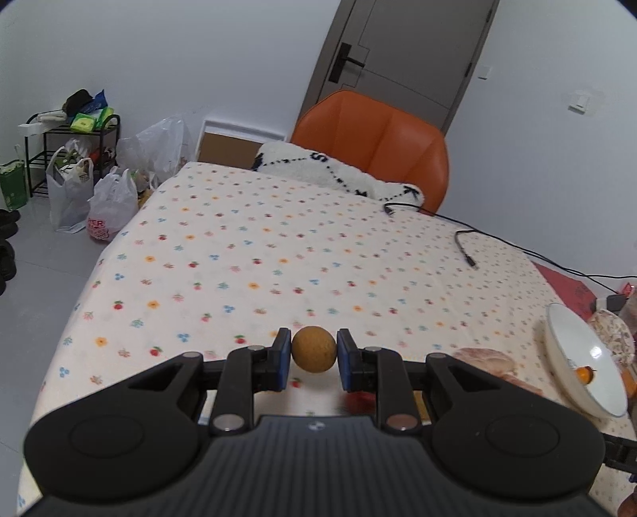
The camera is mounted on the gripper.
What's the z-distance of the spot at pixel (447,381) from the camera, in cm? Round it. About 8 cm.
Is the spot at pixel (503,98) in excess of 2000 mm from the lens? No.
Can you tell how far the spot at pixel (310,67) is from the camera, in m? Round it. I'd estimate 1.29 m.
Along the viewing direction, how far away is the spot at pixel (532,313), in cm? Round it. Around 36 cm.
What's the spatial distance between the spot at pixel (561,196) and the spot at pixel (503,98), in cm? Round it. Roughly 65 cm in a straight line.
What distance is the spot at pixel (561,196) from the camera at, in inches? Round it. Depth: 33 in.
